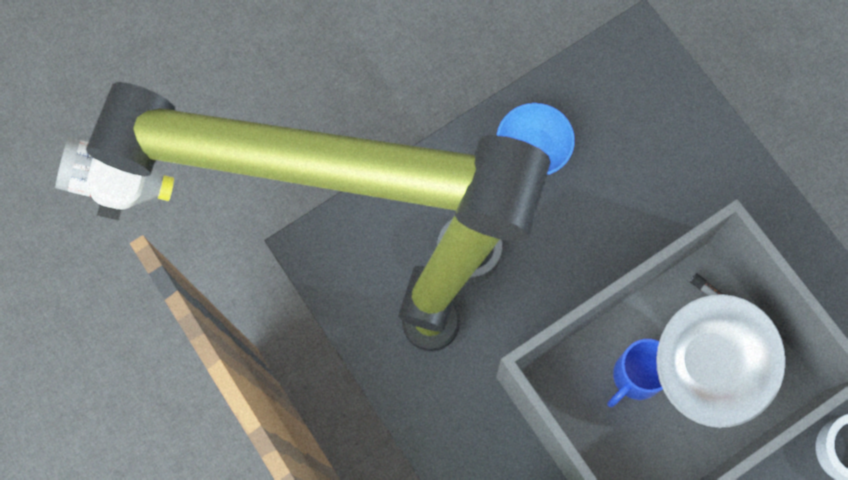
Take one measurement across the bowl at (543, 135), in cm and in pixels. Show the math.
True size ≈ 11.6 cm
Edge pixels: (512, 110), (569, 156)
Apparent size = √((569 − 512)² + (156 − 110)²) = 73 px
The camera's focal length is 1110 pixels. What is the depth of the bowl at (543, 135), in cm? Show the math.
Depth = focal length × true size / apparent size = 1110 × 11.6 / 73 = 176.4 cm
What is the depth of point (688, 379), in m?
1.56
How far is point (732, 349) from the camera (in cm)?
157.0
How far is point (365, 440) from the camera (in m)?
2.25
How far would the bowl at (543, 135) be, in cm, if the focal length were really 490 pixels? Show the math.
Depth = focal length × true size / apparent size = 490 × 11.6 / 73 = 77.9 cm
